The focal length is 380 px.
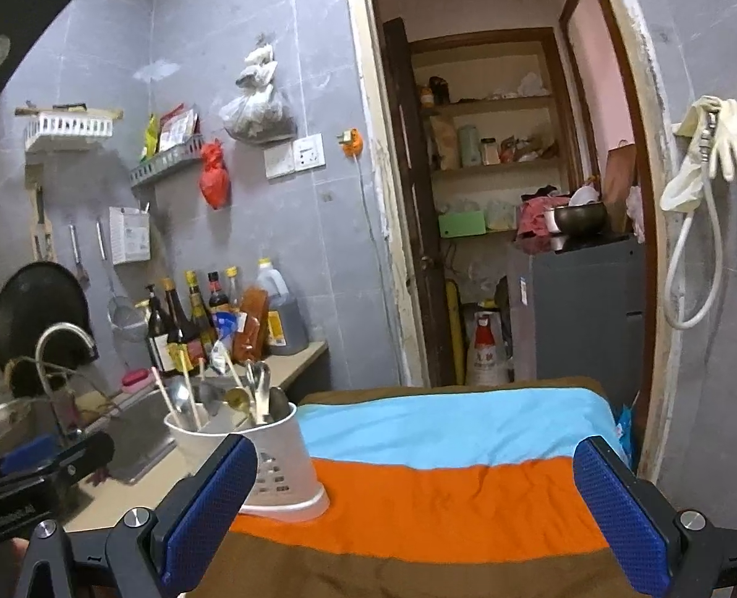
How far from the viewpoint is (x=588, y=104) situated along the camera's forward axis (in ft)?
4.986

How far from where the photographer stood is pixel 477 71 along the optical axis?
193.8 centimetres

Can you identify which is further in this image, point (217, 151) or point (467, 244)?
point (467, 244)

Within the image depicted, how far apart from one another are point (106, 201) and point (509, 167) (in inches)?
78.10

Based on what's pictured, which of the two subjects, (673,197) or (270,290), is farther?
(270,290)

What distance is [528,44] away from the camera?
5.633 ft

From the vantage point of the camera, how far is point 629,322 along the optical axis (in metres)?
1.131

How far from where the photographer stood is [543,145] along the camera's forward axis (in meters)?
1.906

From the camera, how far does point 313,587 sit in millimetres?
273

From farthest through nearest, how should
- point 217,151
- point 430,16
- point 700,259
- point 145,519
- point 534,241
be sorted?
1. point 430,16
2. point 534,241
3. point 217,151
4. point 700,259
5. point 145,519

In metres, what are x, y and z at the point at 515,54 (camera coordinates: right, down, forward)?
(0.830, -1.509, 1.824)

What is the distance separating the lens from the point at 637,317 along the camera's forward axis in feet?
3.672

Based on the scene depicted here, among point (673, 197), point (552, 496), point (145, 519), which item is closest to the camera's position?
point (145, 519)

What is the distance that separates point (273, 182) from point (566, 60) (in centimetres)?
178.6

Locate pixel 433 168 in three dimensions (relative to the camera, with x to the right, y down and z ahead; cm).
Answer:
(35.2, -74.2, 204.8)

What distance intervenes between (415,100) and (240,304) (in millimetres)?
1257

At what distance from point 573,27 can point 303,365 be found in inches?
79.18

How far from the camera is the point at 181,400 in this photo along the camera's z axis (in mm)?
444

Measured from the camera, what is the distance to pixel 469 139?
2.003 m

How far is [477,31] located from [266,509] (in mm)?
2387

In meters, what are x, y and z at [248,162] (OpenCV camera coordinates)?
(-0.343, -0.383, 0.985)

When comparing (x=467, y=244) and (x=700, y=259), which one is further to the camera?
(x=467, y=244)

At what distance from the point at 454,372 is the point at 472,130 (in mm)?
1374
